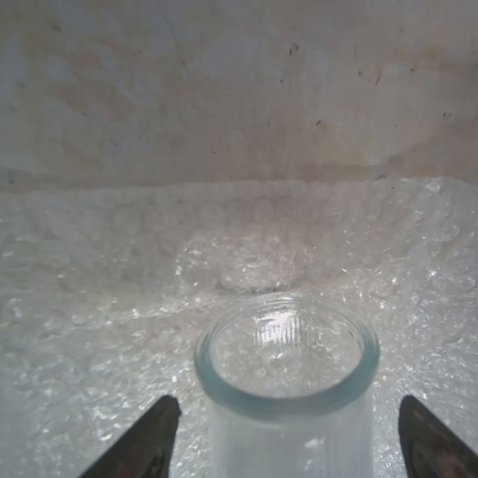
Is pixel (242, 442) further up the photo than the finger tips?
No.
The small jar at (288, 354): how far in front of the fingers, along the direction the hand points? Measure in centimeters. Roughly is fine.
Looks like 4 cm.
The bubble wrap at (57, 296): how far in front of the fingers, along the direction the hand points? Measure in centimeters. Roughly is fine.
Looks like 2 cm.
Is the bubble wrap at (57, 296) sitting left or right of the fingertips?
Easy: left.
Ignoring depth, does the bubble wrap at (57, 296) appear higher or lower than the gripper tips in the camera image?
The bubble wrap at (57, 296) is higher in the camera image.
